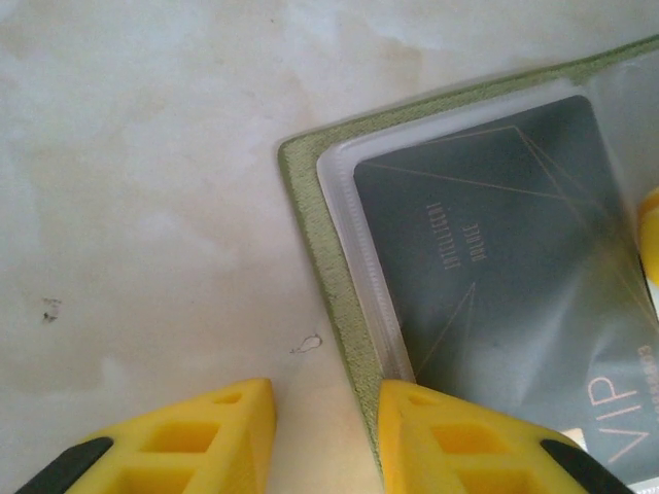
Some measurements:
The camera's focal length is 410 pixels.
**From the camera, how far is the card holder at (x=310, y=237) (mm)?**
The distance between the lens and the card holder at (x=310, y=237) is 96 millimeters.

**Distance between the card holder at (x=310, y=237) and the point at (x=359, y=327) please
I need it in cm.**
The point at (x=359, y=327) lies at a distance from the card holder at (x=310, y=237) of about 2.5 centimeters.

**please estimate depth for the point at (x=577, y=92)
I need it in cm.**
Along the camera's viewing axis, the point at (x=577, y=92) is 10.5 centimeters out.

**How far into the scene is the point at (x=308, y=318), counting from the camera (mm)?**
The camera is separated from the point at (x=308, y=318) by 96 millimeters.

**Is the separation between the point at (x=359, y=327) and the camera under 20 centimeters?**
Yes

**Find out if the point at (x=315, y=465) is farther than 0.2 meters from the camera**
No

